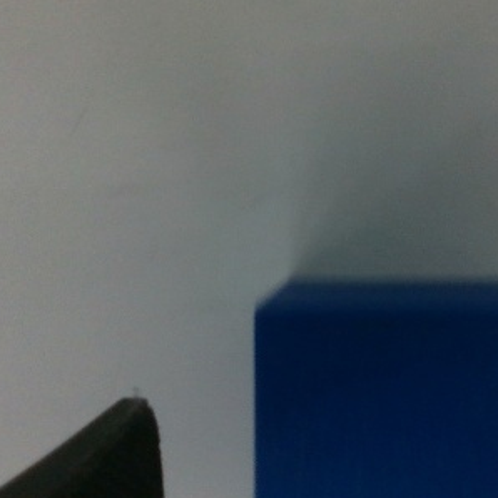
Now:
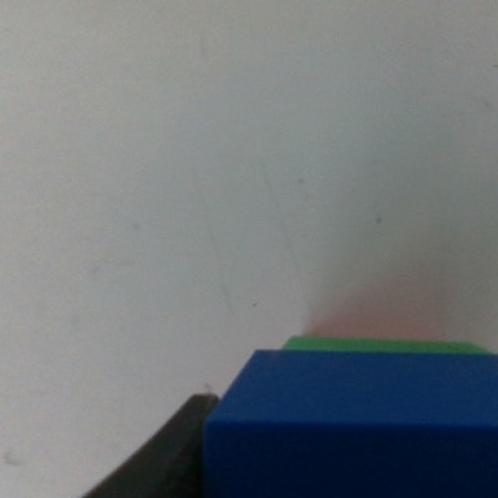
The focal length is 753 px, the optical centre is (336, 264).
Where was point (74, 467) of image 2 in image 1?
out of view
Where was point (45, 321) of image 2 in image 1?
out of view
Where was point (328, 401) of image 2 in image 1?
on the gripper
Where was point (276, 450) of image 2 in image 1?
moved
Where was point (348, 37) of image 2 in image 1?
out of view
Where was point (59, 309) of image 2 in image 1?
out of view
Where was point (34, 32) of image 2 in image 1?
out of view
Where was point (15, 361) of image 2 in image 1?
out of view
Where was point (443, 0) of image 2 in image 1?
out of view
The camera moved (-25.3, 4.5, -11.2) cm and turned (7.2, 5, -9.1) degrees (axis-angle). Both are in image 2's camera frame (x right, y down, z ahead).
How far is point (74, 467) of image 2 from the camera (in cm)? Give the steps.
In image 1: out of view, so can't triangulate
Depth by eye ≈ 24.2 cm
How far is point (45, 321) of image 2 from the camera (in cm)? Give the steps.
In image 1: out of view, so can't triangulate
Depth by eye ≈ 24.5 cm
